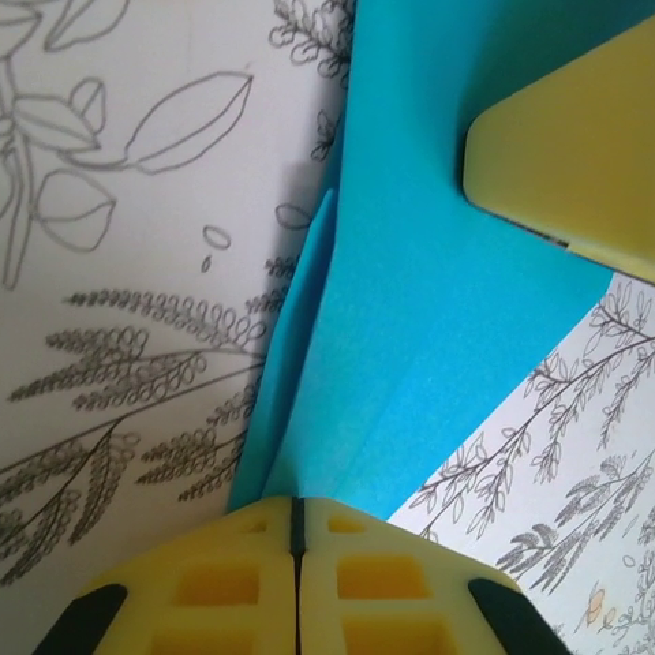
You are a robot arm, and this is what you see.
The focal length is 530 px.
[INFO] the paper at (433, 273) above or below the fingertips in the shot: above
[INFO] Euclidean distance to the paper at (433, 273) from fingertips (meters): 0.051
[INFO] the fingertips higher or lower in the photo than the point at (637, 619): higher
